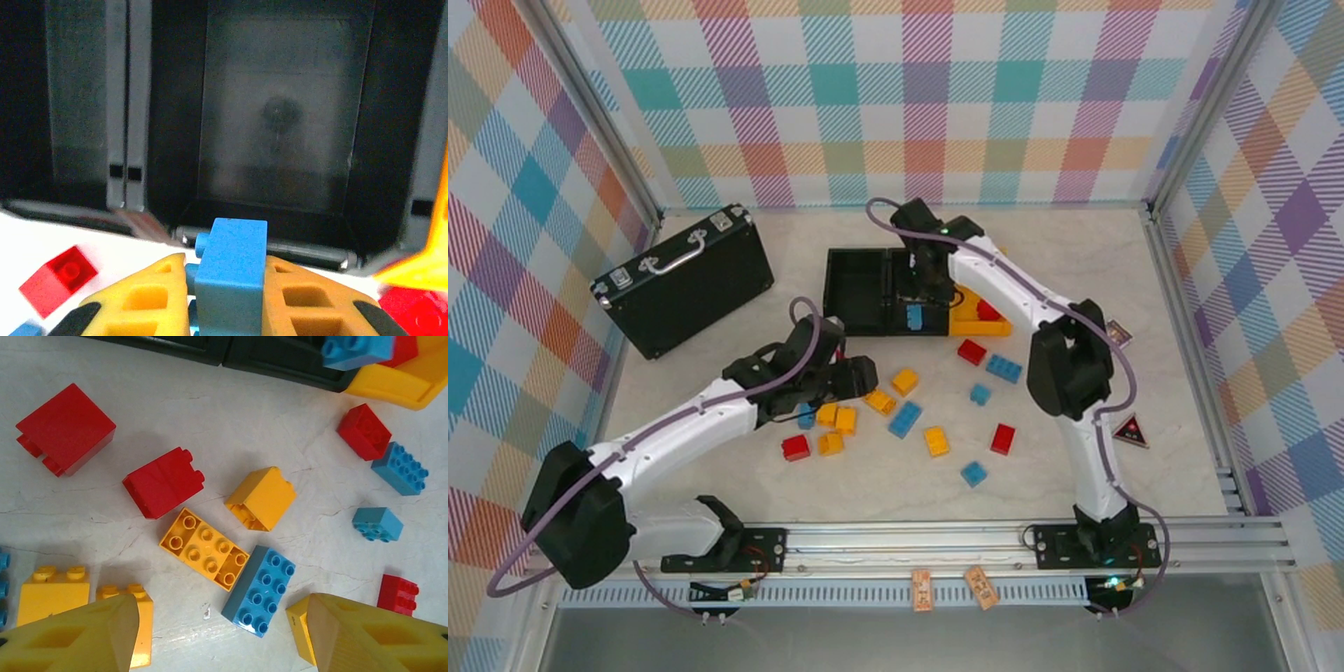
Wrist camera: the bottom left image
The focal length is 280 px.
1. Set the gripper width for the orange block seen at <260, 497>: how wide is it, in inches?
For the orange block seen at <260, 497>, the width is 1.7 in.
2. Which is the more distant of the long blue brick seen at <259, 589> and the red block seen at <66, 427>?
Out of the long blue brick seen at <259, 589> and the red block seen at <66, 427>, the one further from the camera is the long blue brick.
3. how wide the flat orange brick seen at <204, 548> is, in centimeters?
The estimated width of the flat orange brick seen at <204, 548> is 3.1 cm.
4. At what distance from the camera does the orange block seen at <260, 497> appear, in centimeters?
Seen from the camera, the orange block seen at <260, 497> lies at a depth of 19.9 cm.
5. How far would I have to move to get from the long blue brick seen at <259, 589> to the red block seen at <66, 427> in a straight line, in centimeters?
distance from the long blue brick seen at <259, 589> to the red block seen at <66, 427> is roughly 16.8 cm
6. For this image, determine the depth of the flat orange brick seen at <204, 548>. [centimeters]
Seen from the camera, the flat orange brick seen at <204, 548> lies at a depth of 19.2 cm.
